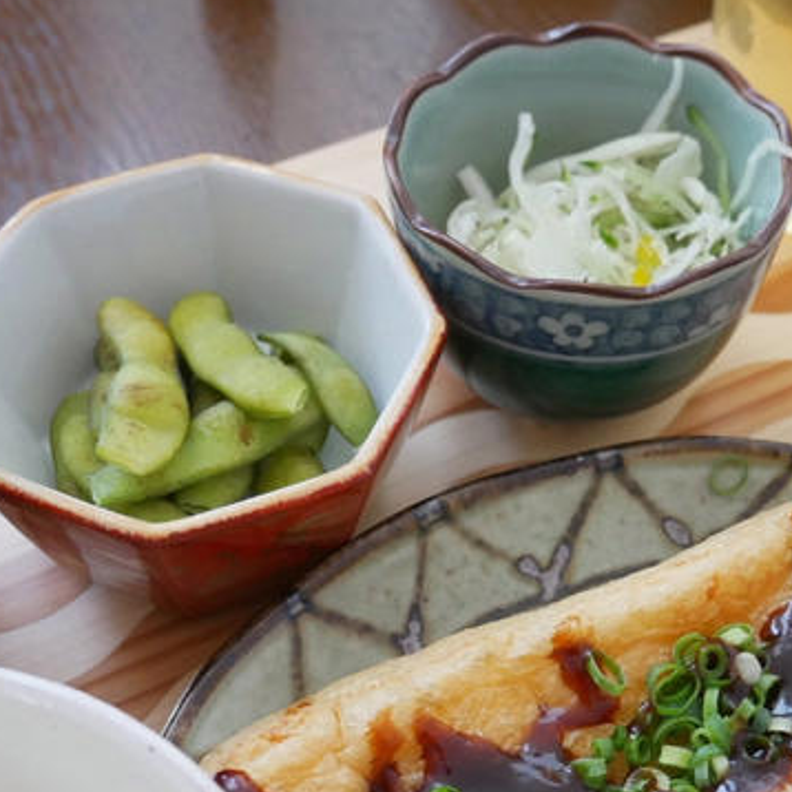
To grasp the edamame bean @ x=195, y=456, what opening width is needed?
about 1.1 cm
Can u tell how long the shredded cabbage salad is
about 7.4 cm
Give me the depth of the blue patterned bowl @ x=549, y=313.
about 41.0 cm
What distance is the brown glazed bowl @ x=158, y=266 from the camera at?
about 43.9 cm
